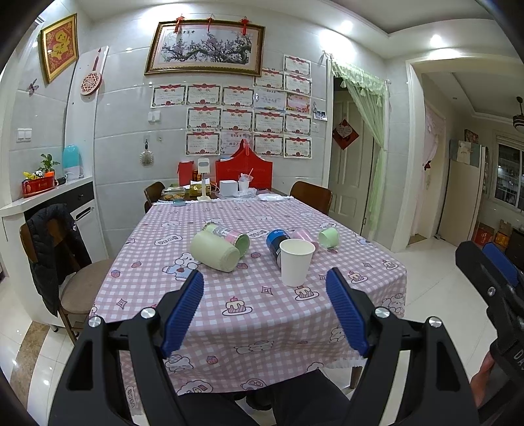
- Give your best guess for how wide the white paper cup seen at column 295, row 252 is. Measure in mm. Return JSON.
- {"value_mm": 59}
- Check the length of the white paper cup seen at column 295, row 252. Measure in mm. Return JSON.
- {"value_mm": 103}
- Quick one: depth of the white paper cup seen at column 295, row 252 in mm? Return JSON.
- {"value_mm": 395}
